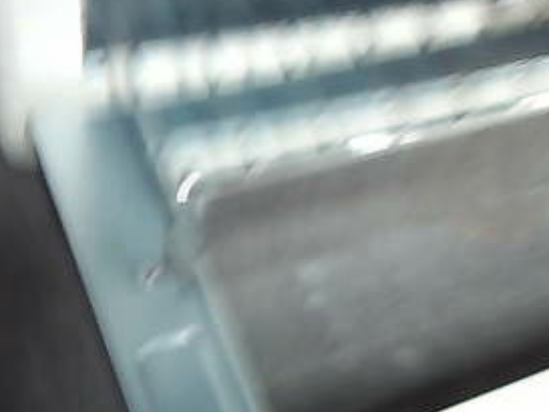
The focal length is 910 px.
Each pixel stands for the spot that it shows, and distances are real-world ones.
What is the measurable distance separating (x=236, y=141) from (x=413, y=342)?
0.094 meters

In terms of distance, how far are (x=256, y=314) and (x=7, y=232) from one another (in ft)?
0.278

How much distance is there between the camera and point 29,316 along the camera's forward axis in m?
0.298

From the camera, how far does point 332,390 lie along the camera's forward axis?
30.3 cm

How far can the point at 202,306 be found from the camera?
0.887 feet

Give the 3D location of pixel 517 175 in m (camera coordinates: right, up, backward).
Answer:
(0.097, 0.013, -0.360)

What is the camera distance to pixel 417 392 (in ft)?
1.012

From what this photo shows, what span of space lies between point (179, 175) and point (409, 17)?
9.8 cm

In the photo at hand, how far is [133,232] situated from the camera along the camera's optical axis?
278 millimetres

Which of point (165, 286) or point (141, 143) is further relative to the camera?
point (141, 143)

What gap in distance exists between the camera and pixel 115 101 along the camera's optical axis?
0.294 metres

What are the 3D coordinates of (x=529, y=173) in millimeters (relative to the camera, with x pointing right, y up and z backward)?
(103, 13, -361)

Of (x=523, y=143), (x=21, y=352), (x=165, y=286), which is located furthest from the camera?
(x=523, y=143)

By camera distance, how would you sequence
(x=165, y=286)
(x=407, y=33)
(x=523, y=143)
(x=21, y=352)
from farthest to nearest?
(x=523, y=143) > (x=407, y=33) > (x=21, y=352) > (x=165, y=286)

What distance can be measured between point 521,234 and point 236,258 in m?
0.112

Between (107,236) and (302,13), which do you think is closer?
(107,236)

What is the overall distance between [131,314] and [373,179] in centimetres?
12.0

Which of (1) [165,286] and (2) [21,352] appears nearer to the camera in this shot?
(1) [165,286]

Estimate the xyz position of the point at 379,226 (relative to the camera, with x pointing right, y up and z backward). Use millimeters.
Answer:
(39, -7, -338)

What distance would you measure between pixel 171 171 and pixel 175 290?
38 mm

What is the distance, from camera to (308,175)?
0.343m

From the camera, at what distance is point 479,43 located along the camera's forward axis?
334 mm

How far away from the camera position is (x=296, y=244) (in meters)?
0.328
